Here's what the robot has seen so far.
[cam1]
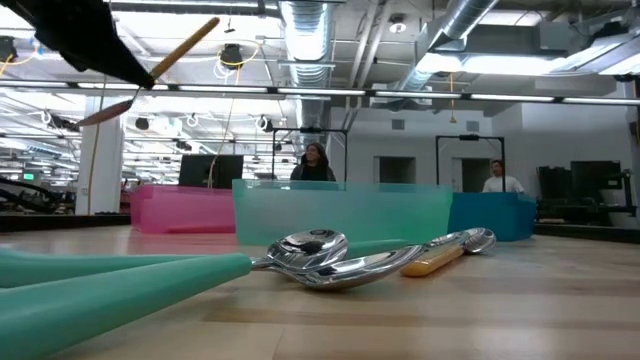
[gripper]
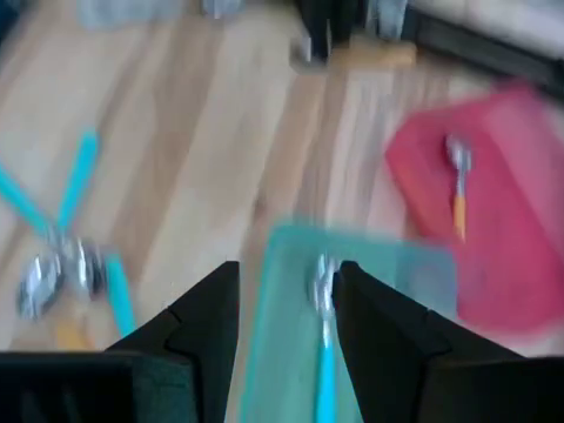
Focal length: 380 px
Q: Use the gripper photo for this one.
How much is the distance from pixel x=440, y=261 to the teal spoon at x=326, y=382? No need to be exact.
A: 162mm
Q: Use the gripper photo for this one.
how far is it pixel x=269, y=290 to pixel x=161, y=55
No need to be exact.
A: 308mm
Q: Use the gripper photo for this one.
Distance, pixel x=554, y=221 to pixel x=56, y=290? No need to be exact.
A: 568mm
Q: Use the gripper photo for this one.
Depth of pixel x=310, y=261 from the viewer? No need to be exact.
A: 417mm
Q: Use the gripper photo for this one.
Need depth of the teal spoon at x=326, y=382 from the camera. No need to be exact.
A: 373mm
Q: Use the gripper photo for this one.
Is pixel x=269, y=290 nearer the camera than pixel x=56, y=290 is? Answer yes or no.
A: no
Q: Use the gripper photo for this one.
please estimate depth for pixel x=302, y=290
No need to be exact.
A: 404mm
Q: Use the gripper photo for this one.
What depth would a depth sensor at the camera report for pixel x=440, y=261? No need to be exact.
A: 385mm
